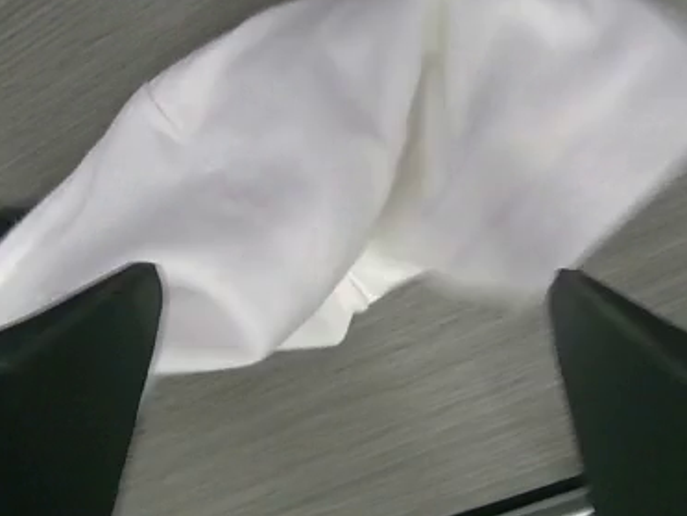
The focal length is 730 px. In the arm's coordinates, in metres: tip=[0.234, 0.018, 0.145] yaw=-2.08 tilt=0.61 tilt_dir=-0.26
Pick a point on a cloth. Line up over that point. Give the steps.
Cloth: at (462, 128)
Spot straight below the gripper: (410, 158)
Gap right in the image ~ 0.017 m
Gap up in the image ~ 0.010 m
Image right, in the arm's axes = (cos(yaw), sin(yaw)) = (cos(-2.08), sin(-2.08)) = (-0.487, -0.873)
Image up, in the arm's axes = (-sin(yaw), cos(yaw)) = (0.873, -0.487)
Move = gap right * image right + gap up * image up = 0.017 * (-0.487, -0.873) + 0.010 * (0.873, -0.487) = (0.000, -0.020) m
Goal = tip + move = (0.234, 0.018) + (0.000, -0.020) = (0.234, -0.002) m
Length of the move = sqrt(0.000**2 + (-0.020)**2) = 0.02000 m
Lined up already (within 0.02 m)? 0.02000 >= 0.02, so no
